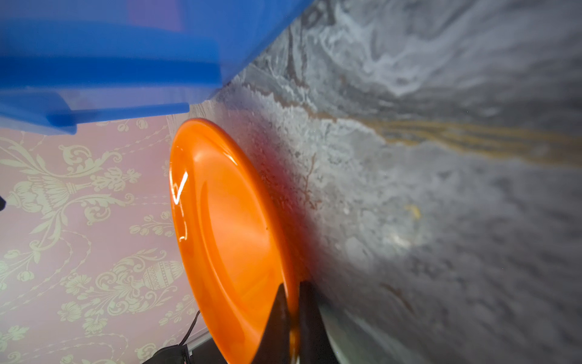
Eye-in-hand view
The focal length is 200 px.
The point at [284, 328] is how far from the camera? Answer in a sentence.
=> The depth of the point at [284, 328] is 0.067 metres.
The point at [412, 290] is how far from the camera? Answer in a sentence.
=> The depth of the point at [412, 290] is 0.050 metres.
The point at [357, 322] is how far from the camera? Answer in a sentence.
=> The depth of the point at [357, 322] is 0.071 metres.
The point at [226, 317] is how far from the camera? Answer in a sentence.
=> The depth of the point at [226, 317] is 0.157 metres.
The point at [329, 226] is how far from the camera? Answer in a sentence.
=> The depth of the point at [329, 226] is 0.072 metres.
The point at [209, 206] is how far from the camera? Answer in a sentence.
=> The depth of the point at [209, 206] is 0.164 metres.
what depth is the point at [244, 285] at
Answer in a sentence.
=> The camera is separated from the point at [244, 285] by 0.143 metres.
